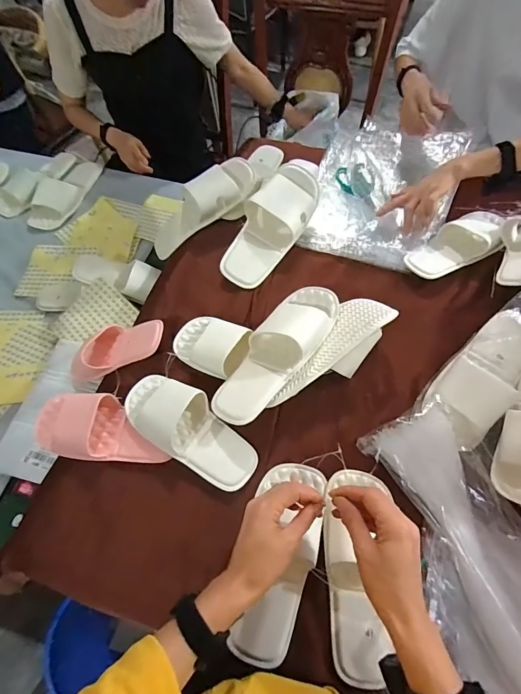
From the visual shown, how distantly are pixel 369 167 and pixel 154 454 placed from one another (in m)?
0.735

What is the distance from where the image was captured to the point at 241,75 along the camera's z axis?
1.120 metres

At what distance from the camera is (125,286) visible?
0.798m

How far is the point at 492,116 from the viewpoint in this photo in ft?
2.696

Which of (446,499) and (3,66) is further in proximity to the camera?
(3,66)

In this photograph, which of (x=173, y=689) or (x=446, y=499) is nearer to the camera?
(x=173, y=689)

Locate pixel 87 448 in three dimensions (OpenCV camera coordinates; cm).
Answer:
(-25.8, 15.2, 55.2)

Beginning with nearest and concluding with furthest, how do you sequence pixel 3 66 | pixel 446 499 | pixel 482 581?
1. pixel 482 581
2. pixel 446 499
3. pixel 3 66

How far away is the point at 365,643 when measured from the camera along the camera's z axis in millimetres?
437

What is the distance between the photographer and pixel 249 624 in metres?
0.452

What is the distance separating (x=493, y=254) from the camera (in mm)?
685

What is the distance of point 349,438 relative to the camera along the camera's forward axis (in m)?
0.578

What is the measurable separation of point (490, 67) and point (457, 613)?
99.6cm

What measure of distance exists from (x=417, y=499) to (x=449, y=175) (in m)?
0.576

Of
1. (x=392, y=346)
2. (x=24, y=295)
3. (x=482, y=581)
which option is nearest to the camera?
(x=482, y=581)

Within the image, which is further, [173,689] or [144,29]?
[144,29]

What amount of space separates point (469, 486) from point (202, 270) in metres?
0.586

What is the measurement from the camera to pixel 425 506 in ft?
1.629

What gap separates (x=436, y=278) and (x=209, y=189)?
1.576 ft

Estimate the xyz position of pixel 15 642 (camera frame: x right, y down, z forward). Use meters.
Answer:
(-0.681, 0.822, 1.028)

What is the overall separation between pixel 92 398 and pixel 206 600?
1.127 ft

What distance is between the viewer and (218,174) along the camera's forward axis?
754 millimetres

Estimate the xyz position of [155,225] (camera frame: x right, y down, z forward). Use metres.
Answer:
(-0.265, -0.308, 0.932)
